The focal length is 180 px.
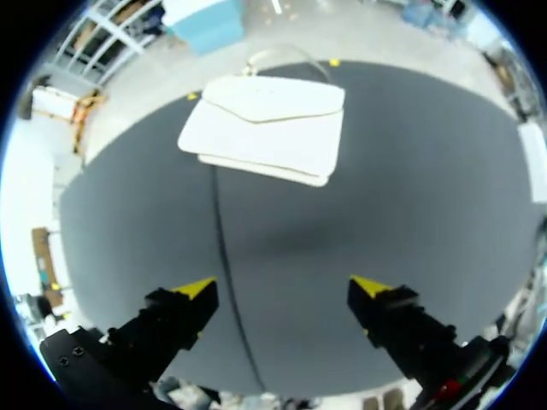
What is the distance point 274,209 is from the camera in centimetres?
24.8

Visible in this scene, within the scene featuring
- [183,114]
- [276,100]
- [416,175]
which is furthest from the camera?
[183,114]

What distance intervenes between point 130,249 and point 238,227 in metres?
0.277

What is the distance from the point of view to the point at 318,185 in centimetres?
24.0

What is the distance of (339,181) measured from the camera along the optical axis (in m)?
0.236

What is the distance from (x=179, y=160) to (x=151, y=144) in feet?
0.322

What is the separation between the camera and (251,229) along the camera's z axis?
9.93 inches

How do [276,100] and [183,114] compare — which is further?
[183,114]

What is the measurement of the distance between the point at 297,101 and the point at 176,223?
0.259m

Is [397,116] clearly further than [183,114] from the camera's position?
No

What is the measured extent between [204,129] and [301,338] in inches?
13.29

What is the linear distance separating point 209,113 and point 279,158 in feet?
0.379

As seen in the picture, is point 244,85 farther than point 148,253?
No

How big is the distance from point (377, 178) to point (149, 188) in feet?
1.282

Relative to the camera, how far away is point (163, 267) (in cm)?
27.5

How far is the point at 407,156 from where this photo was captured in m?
0.221

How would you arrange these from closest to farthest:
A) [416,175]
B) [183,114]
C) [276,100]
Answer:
[276,100] < [416,175] < [183,114]

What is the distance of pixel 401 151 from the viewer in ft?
0.731

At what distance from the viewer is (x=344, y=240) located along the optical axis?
0.236m

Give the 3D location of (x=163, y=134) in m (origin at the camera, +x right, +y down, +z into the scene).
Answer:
(-0.228, -0.150, 0.274)

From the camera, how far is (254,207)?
252mm

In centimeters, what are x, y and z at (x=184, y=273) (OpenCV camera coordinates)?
(-16.8, 10.6, 26.9)

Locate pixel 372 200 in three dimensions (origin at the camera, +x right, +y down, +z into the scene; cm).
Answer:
(12.5, -1.7, 23.1)
